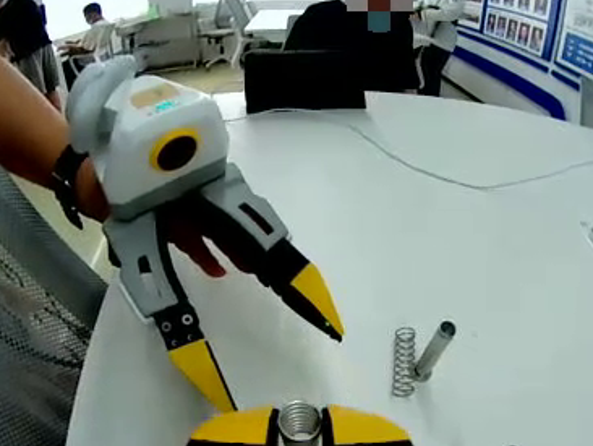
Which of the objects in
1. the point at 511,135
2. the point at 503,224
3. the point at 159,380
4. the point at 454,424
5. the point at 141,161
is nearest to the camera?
the point at 141,161

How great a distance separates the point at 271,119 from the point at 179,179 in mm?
421

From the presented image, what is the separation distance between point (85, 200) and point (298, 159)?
0.30m

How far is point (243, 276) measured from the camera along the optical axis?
0.956 ft

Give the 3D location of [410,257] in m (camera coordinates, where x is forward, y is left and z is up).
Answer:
(0.312, -0.108, -0.031)

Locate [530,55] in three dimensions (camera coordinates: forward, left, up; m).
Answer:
(2.192, -1.999, 1.491)

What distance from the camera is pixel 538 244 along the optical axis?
32.9 cm

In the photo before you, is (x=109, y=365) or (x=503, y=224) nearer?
(x=109, y=365)

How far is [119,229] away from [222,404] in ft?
0.37

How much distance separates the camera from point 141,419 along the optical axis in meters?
0.19

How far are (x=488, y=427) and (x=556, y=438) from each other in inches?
2.55

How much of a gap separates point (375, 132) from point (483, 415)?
450 mm

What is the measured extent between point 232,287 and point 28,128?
0.22m

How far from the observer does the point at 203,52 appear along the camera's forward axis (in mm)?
4053

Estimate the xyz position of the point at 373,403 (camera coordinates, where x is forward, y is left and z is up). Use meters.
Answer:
(0.201, -0.051, -0.119)

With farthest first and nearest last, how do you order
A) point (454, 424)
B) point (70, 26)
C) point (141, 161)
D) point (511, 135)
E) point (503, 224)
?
point (70, 26)
point (511, 135)
point (503, 224)
point (454, 424)
point (141, 161)

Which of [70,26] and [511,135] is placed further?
[70,26]

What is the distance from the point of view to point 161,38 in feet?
12.54

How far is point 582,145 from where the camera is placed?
0.62 m

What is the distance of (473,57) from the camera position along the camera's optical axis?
311.0 centimetres

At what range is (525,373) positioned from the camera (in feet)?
0.68

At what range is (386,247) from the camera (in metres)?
0.32

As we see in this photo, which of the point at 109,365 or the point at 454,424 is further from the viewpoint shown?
the point at 109,365
